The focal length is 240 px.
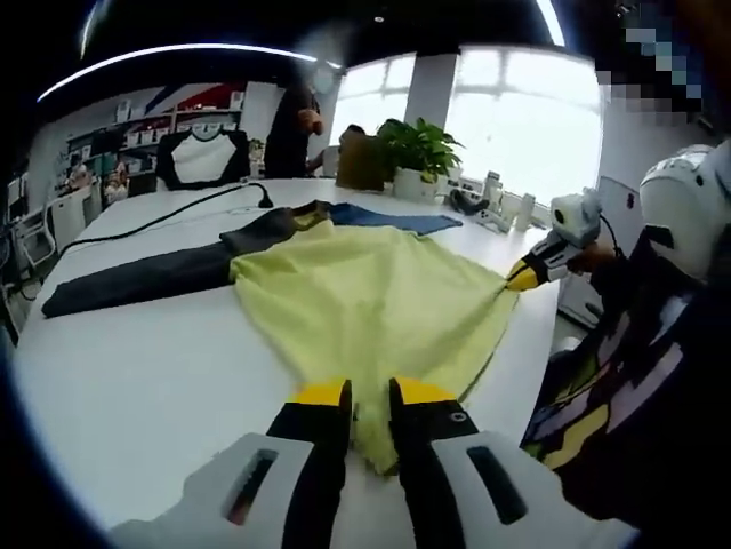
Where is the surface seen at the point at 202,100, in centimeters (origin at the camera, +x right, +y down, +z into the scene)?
(-331.9, -331.8, 283.2)

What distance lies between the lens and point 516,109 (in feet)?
5.586

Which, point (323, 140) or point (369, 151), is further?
point (323, 140)

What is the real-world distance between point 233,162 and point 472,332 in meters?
1.150

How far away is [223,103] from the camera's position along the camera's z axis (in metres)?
3.156

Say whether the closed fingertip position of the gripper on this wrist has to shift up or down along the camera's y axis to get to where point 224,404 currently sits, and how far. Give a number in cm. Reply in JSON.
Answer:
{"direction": "down", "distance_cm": 3.0}

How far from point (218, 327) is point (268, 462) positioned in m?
0.152

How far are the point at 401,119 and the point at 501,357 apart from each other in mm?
3363

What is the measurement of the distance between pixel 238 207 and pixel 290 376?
0.491 meters

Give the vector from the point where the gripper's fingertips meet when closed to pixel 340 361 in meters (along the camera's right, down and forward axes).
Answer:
(-0.019, 0.010, 0.027)

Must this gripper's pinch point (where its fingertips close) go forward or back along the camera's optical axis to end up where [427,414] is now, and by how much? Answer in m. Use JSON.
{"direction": "back", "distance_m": 0.048}

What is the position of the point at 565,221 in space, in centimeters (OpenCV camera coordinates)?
(27.7, -7.2, 25.9)

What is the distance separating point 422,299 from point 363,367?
0.117 metres

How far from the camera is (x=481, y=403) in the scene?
5.51 inches

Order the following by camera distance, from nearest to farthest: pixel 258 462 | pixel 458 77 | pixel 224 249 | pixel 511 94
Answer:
pixel 258 462 < pixel 224 249 < pixel 511 94 < pixel 458 77

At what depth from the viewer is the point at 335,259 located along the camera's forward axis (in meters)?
0.296

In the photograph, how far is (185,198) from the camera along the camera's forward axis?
21.58 inches

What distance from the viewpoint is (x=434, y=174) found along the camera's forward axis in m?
0.937

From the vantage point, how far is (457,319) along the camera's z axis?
21.0cm

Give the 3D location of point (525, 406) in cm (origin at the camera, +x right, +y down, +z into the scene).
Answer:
(11.6, 10.3, 13.5)

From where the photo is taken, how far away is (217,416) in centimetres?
9.9

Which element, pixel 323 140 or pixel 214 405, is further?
pixel 323 140

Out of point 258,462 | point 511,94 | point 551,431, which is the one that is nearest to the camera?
point 258,462

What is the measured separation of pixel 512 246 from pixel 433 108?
102.00 inches

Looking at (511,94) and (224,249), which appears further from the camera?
(511,94)

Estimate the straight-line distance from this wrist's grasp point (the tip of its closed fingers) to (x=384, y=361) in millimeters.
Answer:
24

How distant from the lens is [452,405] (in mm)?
81
